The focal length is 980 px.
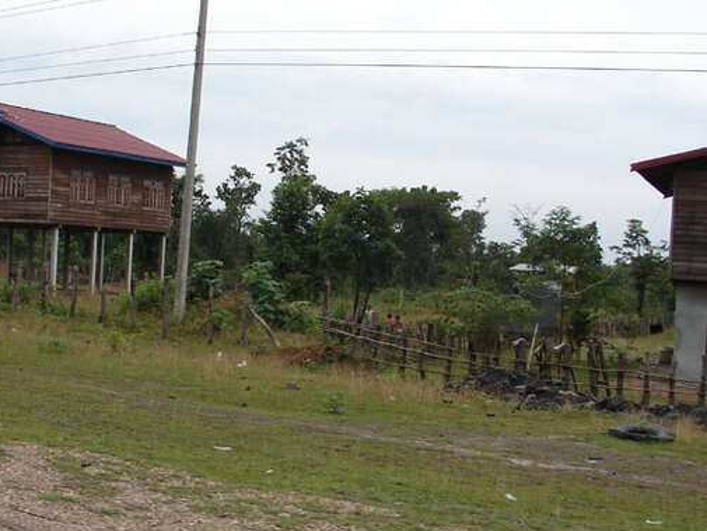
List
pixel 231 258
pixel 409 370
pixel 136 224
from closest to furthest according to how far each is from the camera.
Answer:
pixel 409 370
pixel 136 224
pixel 231 258

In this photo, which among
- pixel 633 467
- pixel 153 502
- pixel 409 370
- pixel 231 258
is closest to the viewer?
pixel 153 502

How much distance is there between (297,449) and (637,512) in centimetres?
436

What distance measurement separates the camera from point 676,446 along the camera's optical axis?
16456mm

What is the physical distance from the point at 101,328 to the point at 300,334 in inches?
246

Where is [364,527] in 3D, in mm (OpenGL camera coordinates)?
(92, -2156, -8005)

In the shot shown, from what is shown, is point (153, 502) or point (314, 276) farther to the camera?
point (314, 276)

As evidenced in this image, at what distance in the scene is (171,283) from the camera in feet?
103

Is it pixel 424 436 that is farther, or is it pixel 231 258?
pixel 231 258

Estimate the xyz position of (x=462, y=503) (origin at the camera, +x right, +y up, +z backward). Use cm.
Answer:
(108, -236, -970)

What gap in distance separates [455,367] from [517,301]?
12.3 feet

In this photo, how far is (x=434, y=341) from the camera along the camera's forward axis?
24810 mm

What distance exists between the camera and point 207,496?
8.63 meters

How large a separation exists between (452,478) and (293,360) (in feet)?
46.1

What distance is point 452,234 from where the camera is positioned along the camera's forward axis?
59293mm

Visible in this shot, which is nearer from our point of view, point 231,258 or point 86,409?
point 86,409

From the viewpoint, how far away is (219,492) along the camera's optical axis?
29.2ft

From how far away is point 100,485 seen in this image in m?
8.71

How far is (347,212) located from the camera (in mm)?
38542

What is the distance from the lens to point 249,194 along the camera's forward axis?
57.0 m

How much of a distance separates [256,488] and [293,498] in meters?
0.49

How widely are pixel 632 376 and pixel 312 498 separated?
12861 mm

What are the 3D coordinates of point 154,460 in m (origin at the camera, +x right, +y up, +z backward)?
(-2.15, -2.10, -10.39)
